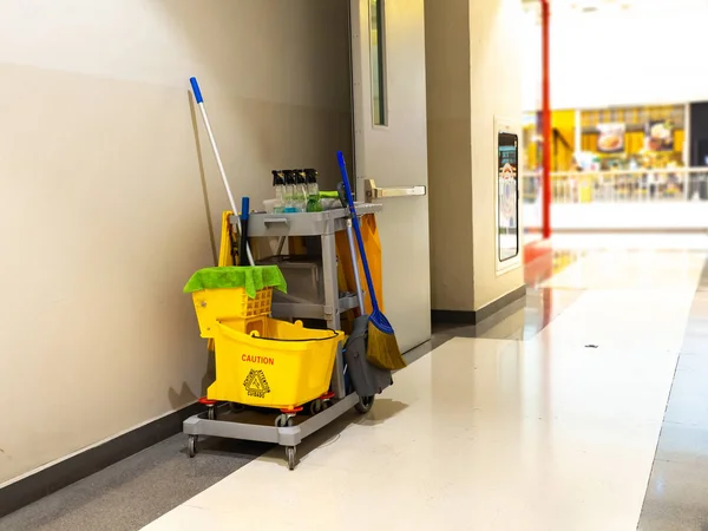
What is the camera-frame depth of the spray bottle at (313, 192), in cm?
322.9
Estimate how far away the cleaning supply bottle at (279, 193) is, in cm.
327.7
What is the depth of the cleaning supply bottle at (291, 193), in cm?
324.6
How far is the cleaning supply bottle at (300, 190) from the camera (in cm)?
322.9
